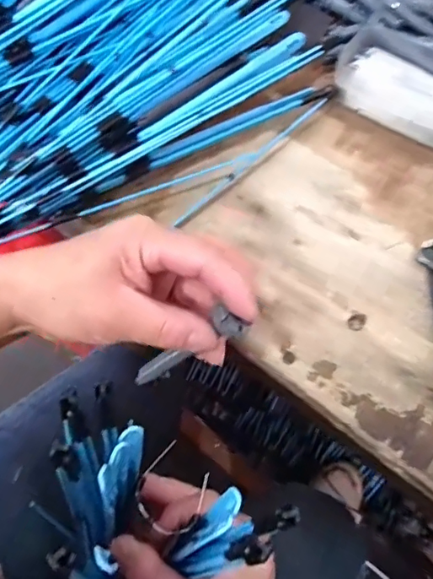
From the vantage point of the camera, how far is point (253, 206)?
1.197 ft

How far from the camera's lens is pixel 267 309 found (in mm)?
333

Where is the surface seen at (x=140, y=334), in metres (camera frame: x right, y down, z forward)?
(-0.036, 0.021, 0.238)

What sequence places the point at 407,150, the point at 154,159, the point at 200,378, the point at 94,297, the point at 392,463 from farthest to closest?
1. the point at 200,378
2. the point at 407,150
3. the point at 154,159
4. the point at 392,463
5. the point at 94,297

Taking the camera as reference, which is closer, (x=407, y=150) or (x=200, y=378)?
(x=407, y=150)

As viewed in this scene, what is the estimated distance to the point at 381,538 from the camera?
94.8 centimetres

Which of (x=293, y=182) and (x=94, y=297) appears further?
(x=293, y=182)

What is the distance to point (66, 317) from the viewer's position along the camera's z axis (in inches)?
9.24

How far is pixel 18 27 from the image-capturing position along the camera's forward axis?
1.098 ft

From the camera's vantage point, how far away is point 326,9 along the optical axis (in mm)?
428

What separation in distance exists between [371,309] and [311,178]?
11.0 centimetres

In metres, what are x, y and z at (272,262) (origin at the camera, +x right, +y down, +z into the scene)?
(0.039, -0.020, 0.348)

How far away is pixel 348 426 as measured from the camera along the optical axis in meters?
0.305

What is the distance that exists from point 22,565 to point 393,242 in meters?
0.370

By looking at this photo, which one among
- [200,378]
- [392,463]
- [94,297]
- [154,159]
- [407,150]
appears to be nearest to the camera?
[94,297]

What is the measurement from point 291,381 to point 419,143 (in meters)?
0.217

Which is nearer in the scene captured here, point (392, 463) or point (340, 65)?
point (392, 463)

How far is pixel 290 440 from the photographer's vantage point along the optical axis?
0.782 meters

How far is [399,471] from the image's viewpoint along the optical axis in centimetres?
29.9

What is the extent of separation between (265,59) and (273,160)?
0.247 ft

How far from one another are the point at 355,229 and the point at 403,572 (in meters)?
0.799

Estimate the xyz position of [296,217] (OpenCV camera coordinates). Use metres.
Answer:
(0.059, -0.054, 0.360)

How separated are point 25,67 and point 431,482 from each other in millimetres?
380
